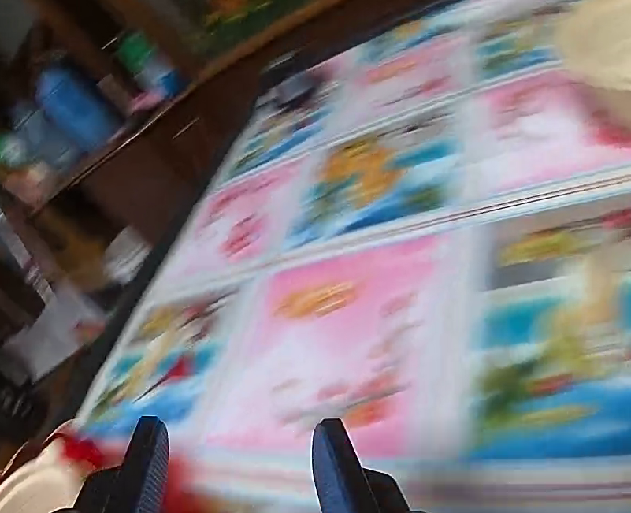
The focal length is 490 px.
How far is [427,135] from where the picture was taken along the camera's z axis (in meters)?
0.338

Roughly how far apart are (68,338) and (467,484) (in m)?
2.787

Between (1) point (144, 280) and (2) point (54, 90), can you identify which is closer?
(1) point (144, 280)

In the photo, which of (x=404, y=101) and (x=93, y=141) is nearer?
(x=404, y=101)

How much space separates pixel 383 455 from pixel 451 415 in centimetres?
3.1

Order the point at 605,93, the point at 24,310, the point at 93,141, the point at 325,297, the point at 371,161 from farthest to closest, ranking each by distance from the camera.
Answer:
1. the point at 24,310
2. the point at 93,141
3. the point at 371,161
4. the point at 325,297
5. the point at 605,93

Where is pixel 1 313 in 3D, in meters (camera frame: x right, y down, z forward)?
(-2.391, 0.386, 3.161)

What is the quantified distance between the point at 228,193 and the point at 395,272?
0.261 metres

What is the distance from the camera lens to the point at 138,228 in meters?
1.744

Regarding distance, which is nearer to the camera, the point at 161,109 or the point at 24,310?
the point at 161,109

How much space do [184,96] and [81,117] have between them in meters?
0.431

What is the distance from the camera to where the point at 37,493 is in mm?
210

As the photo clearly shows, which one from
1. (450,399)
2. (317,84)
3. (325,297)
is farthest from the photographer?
(317,84)

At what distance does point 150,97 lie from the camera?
144.8 cm

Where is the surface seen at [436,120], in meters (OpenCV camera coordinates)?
(0.092, -0.102, 0.345)

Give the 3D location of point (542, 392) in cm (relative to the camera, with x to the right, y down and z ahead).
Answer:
(8.6, 4.7, 16.2)

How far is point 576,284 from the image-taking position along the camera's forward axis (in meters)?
0.185

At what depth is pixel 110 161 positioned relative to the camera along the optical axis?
152.8cm

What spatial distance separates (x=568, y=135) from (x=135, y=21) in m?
1.395

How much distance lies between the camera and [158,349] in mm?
338

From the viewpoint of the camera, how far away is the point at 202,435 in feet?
0.807

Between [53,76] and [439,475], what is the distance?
174.9 cm

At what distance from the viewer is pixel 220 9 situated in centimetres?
130.1
